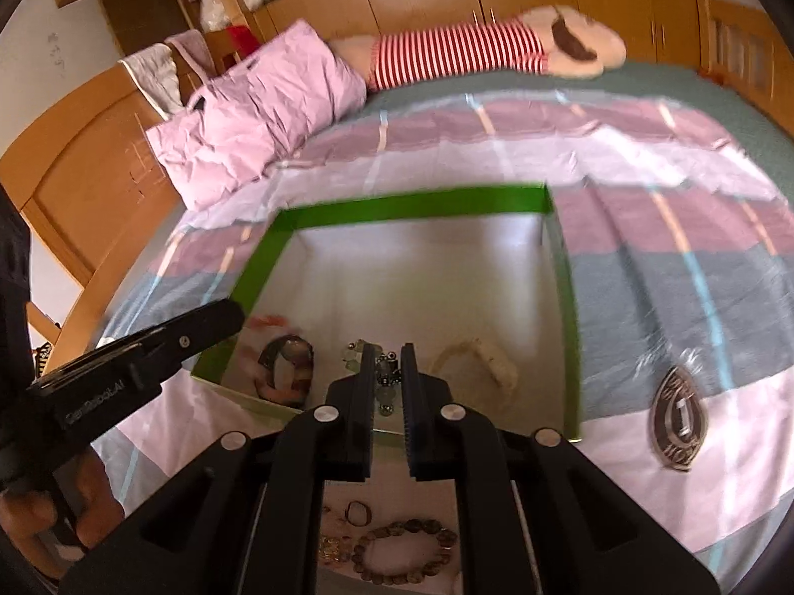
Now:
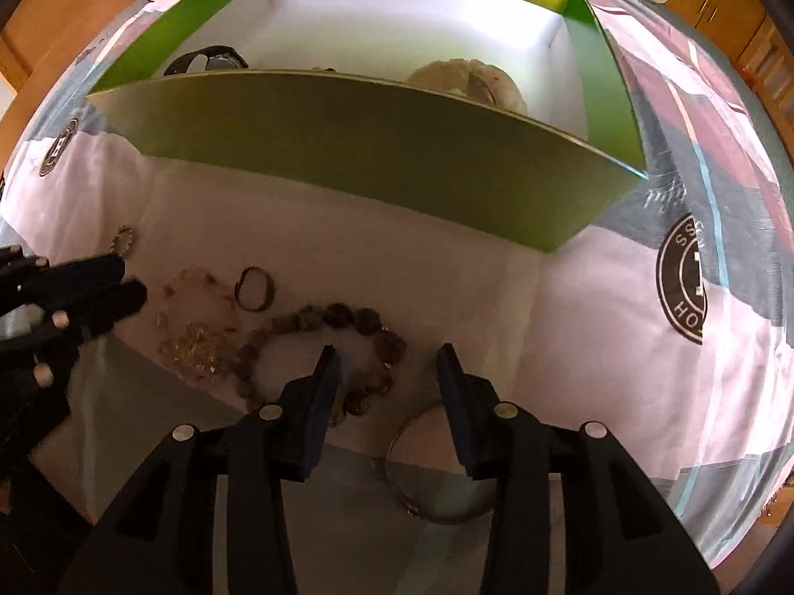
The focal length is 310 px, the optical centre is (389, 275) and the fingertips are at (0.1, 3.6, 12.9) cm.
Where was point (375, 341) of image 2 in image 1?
[437, 537]
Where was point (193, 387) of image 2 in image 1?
[323, 568]
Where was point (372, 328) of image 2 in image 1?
[435, 530]
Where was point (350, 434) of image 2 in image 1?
[428, 586]
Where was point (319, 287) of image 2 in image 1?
[399, 510]
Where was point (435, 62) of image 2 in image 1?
[450, 346]
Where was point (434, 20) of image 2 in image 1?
[439, 252]
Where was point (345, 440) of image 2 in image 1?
[426, 589]
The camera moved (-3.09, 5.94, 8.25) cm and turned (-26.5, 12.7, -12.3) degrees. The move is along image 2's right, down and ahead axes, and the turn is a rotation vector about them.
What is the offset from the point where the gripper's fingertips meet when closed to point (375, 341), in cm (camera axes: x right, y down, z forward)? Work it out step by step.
Same point in image 1: (437, 537)
Lens distortion: noticeable, but triangulation still works here
Corrected for the turn = (437, 537) rotated by (26.5, -12.7, 12.3) degrees = (333, 349)
Shift in x = 333 - 375 = -42 px
Pixels from centre = 333 - 389 = -56 px
Depth = (focal length * move right - pixels from centre * move ahead) / shift = (310 * (-3.09) - (-56) * 8.25) / (-42) = (-957.9 - (-462)) / (-42) = -495.9 / (-42) = 11.8 cm
Right of the camera = (x - centre x) * depth / focal length = (375 - 389) * 11.8 / 310 = -0.5 cm
Down from the camera = (y - centre y) * depth / focal length = (341 - 275) * 11.8 / 310 = 2.5 cm
Offset = (right, down, depth) - fingertips = (-0.5, 2.5, 11.8) - (0.1, 3.6, 12.9) = (-0.6, -1.1, -1.1) cm
Between the fingers? maybe
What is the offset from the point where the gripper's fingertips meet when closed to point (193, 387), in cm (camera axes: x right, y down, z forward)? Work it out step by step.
Same point in image 1: (323, 568)
Lens distortion: too large to triangulate
Depth by eye ≈ 11.8 cm
Right of the camera ≈ -9.3 cm
Down from the camera ≈ 5.3 cm
Offset = (right, down, depth) - fingertips = (-9.3, 5.3, 11.8) - (0.1, 3.6, 12.9) = (-9.4, 1.7, -1.1) cm
Between the fingers? no
